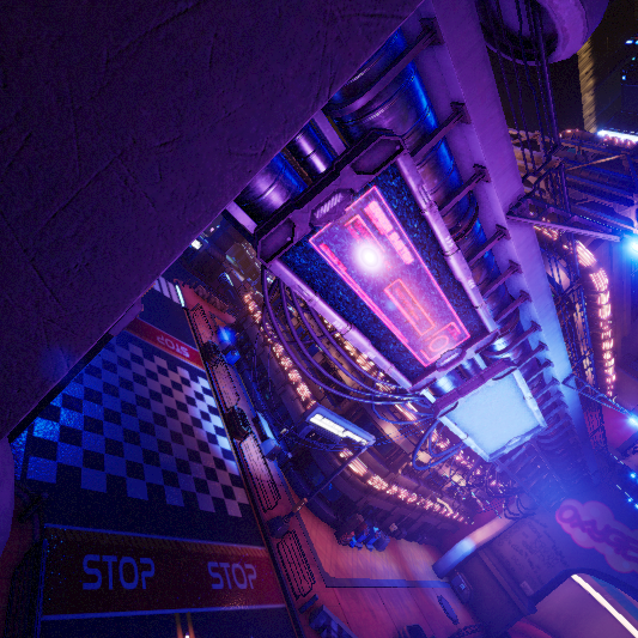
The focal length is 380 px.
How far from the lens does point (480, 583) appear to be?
3402cm

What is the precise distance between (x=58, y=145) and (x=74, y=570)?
1282 centimetres

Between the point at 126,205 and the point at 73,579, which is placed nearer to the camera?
the point at 126,205

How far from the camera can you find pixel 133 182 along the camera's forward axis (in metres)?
4.22

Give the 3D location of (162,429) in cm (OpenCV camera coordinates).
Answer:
(-800, 563, 1961)

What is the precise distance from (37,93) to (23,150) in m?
0.54

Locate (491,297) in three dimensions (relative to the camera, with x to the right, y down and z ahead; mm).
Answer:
(4974, -617, 11022)

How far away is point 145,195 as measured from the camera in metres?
4.34

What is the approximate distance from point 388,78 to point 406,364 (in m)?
6.91

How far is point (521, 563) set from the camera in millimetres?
33470

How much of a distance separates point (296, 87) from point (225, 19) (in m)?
0.95

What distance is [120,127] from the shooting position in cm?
390

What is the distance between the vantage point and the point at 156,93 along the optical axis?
3.88 m

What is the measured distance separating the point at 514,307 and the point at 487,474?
1534 cm

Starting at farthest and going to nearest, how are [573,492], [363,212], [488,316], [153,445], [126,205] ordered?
[573,492] → [153,445] → [488,316] → [363,212] → [126,205]

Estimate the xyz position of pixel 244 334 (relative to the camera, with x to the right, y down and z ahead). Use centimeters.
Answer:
(-710, 150, 3672)

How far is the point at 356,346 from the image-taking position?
9090 millimetres

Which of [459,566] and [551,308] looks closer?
[551,308]

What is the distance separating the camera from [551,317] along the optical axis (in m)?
12.6

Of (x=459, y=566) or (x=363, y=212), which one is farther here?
(x=459, y=566)

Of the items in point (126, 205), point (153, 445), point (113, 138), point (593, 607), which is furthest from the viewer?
point (593, 607)

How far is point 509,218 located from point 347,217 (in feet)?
14.5

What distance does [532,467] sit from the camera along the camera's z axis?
26.0 meters
